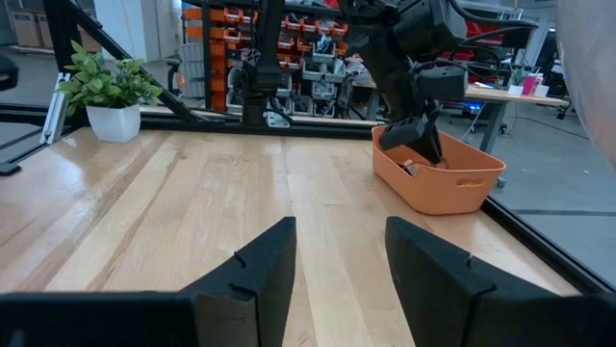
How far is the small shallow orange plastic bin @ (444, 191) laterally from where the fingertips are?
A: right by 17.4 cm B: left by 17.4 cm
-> A
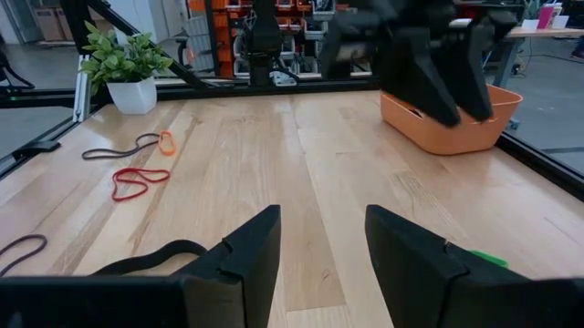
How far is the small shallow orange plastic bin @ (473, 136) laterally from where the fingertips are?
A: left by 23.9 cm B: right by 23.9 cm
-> B
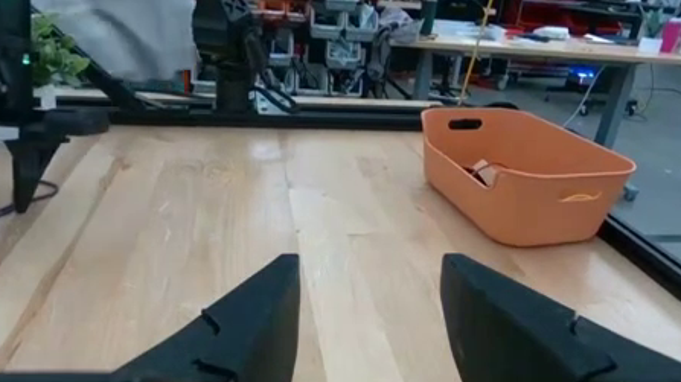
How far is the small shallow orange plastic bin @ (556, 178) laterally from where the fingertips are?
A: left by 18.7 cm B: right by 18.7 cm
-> B
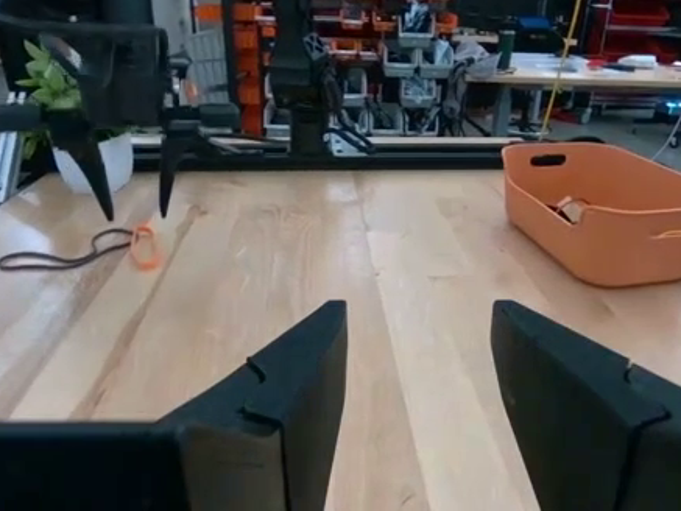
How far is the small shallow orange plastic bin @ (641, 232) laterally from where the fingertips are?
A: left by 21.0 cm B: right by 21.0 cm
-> B
